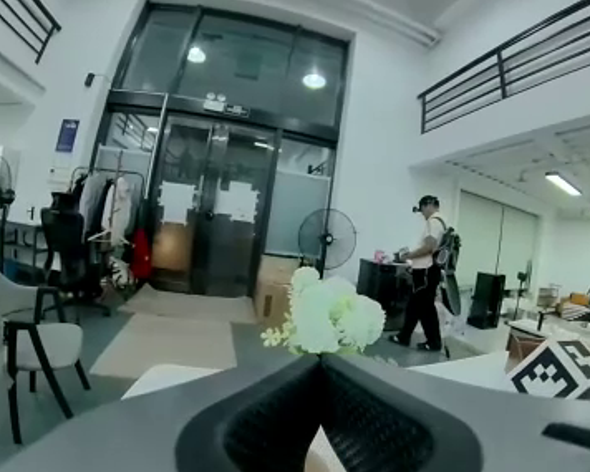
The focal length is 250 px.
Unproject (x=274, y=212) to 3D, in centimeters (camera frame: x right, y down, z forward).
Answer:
(-34.1, -37.9, 410.7)

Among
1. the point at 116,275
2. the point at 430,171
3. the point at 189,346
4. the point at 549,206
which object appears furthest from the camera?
the point at 549,206

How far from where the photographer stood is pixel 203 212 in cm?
385.1

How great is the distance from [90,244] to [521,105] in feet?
17.899

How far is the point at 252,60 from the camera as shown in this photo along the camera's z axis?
13.019 feet

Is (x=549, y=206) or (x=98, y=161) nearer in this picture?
(x=98, y=161)

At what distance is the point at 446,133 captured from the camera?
3.311 metres

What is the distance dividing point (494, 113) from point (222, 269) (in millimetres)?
4476

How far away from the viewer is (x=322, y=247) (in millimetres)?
4002

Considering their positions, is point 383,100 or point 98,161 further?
point 383,100

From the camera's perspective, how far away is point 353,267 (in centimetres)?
411.0

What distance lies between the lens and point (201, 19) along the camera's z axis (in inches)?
146.42

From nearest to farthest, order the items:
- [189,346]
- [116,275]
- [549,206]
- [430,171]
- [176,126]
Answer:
[189,346] → [116,275] → [176,126] → [430,171] → [549,206]

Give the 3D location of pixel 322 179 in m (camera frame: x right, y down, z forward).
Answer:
(0.463, -0.973, 4.242)

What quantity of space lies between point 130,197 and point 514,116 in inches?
202.27

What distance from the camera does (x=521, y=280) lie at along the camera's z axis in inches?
181.23

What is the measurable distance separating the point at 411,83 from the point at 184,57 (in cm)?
426.6

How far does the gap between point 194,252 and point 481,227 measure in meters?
6.047

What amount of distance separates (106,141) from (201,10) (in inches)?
116.42

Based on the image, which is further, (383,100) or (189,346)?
(383,100)

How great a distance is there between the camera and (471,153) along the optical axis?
117.34 inches

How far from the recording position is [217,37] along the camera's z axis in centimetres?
381.3

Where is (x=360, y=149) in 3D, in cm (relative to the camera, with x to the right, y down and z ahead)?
(109.9, -147.6, 405.4)
